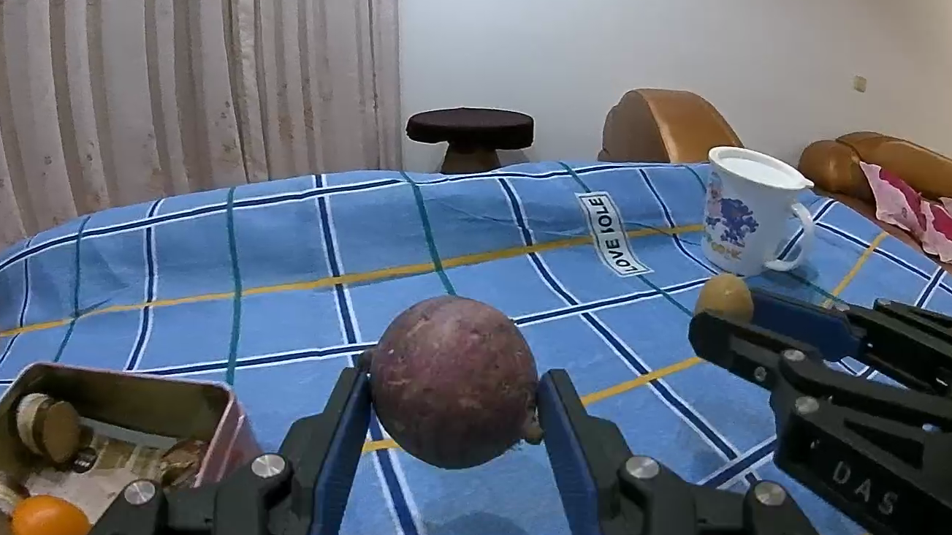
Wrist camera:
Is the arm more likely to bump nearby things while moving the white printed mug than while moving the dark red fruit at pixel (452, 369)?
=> Yes.
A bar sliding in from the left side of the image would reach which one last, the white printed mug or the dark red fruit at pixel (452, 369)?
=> The white printed mug.
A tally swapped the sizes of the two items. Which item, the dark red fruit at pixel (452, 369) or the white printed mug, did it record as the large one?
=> The dark red fruit.
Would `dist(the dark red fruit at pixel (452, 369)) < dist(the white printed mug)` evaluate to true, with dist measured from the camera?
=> Yes.
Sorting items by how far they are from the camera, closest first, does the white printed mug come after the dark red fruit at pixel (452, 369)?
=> Yes.
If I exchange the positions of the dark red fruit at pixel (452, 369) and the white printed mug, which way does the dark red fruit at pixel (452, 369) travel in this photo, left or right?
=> Right.
